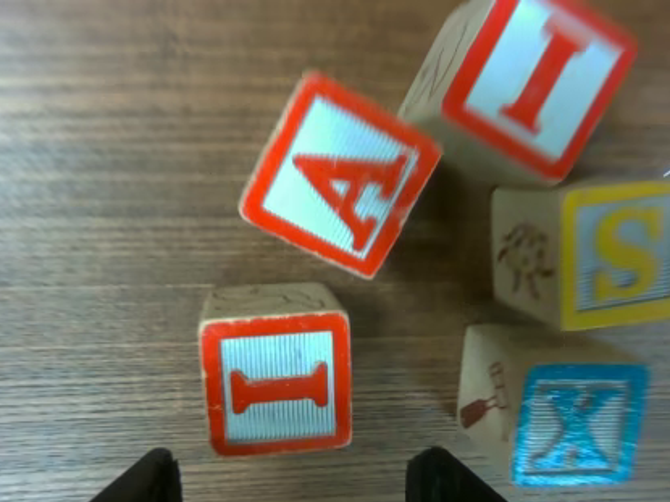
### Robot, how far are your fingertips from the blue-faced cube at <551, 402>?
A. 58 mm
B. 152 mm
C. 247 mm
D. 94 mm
A

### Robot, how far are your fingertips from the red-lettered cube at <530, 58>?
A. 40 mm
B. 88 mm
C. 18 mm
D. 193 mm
B

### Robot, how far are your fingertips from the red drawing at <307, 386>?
18 mm

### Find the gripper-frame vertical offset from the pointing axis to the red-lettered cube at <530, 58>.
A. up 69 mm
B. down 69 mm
A

